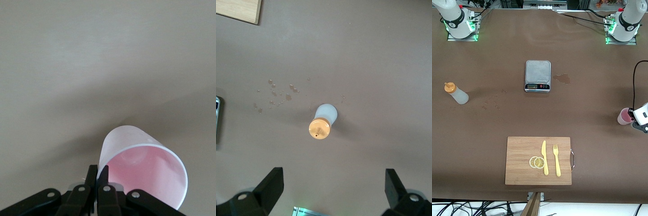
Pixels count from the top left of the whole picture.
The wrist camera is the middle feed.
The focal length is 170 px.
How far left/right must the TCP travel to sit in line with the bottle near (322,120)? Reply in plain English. The arm's lateral step to align the jaws with the bottle near (322,120) is 4.7 cm left.
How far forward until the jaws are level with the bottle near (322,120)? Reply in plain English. The forward offset of the bottle near (322,120) from the gripper's fingertips along the gripper's axis is 27.1 cm.
